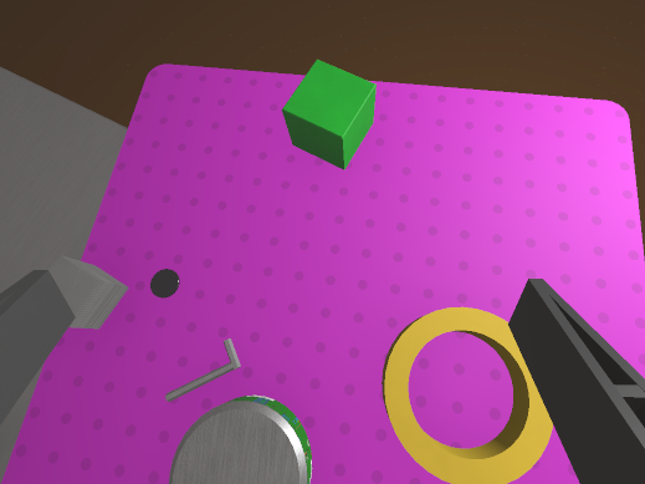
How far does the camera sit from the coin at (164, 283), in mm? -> 296 millimetres
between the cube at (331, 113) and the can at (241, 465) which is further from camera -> the cube
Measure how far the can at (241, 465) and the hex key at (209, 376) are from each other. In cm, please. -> 6.7 centimetres
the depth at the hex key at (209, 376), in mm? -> 271 millimetres
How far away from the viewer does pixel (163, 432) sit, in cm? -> 26.9 centimetres
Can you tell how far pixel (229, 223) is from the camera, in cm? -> 30.7 centimetres
